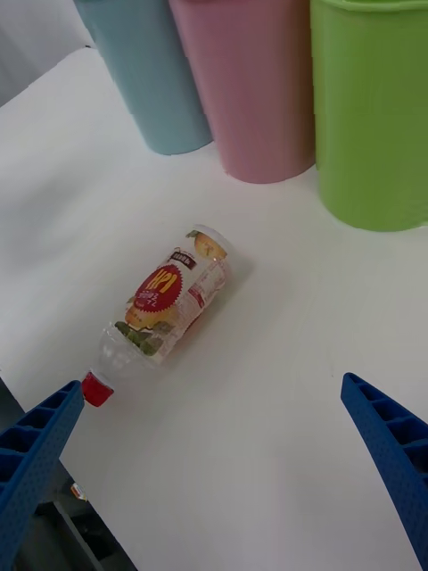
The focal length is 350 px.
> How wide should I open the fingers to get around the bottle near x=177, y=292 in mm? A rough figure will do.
The bottle near x=177, y=292: about 64mm.
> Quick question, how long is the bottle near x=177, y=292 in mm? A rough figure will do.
Estimated 208mm.
